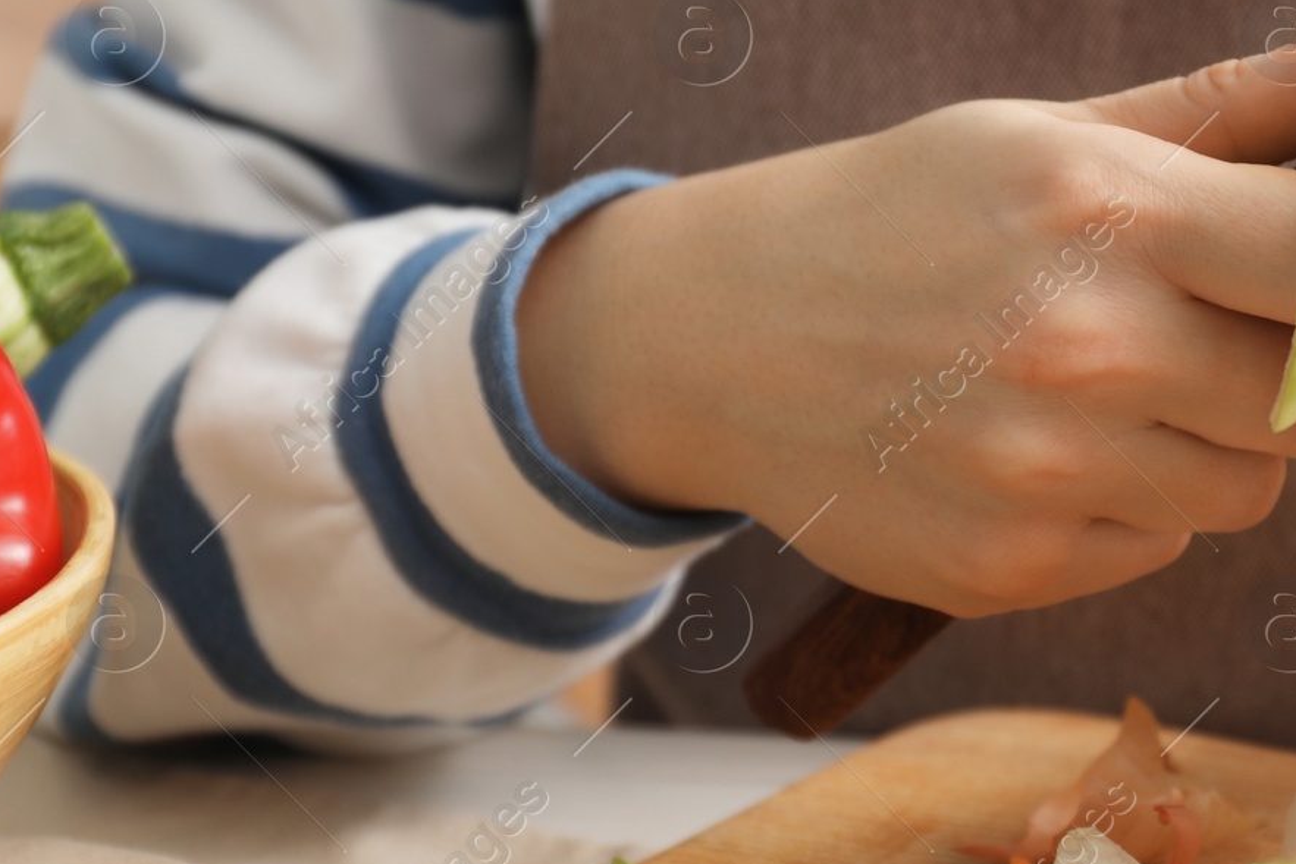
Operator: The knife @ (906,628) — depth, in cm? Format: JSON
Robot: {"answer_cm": 42.6}
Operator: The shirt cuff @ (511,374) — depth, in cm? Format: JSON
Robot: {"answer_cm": 41.6}
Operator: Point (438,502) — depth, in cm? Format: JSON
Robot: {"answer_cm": 43.8}
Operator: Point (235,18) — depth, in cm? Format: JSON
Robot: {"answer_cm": 53.2}
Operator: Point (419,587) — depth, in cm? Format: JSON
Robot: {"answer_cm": 44.3}
